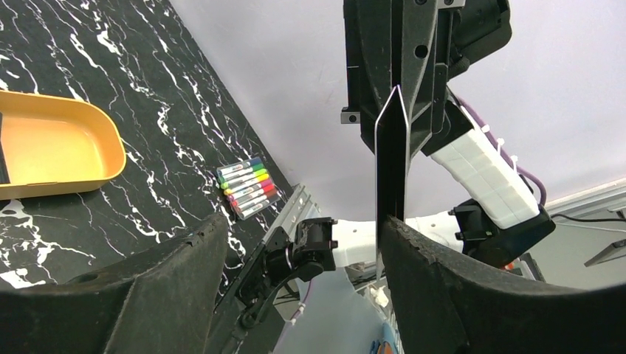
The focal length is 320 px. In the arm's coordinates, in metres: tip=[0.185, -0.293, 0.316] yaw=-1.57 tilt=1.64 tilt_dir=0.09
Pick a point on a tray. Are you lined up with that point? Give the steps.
Tray: pixel (61, 145)
Where the gripper would land if it went straight down: (16, 349)
Offset right in the image ≈ -0.076 m (as if seen from straight overhead; perspective puts the point's pixel right of the landing spot)
Offset up in the image ≈ 0.197 m
Image right, in the arm's axes = (cos(yaw), sin(yaw)) = (cos(-1.57), sin(-1.57)) = (0.001, -1.000)
Image up, in the arm's axes = (-sin(yaw), cos(yaw)) = (1.000, 0.001)
Move = offset right · image right + offset up · image up = -0.076 · (0.001, -1.000) + 0.197 · (1.000, 0.001) = (0.197, 0.076) m
New position = tip + move = (0.185, -0.293) + (0.197, 0.076) = (0.382, -0.217) m
Length of the move = √(0.197² + 0.076²) = 0.211 m
Lined up (within 0.02 m)? 0.211 ≥ 0.02, so no
